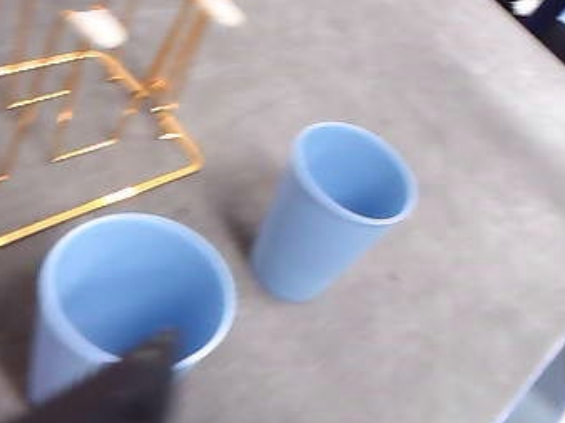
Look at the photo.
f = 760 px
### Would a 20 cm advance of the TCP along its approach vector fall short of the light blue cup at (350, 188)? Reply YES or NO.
YES

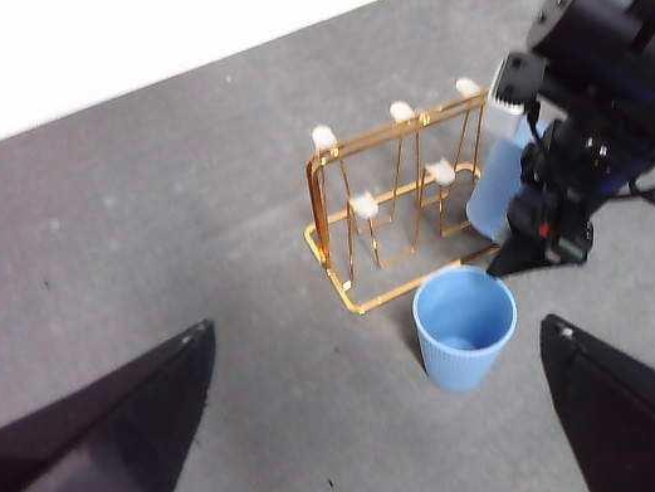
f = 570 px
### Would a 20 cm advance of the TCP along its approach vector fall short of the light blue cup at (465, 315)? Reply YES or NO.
YES

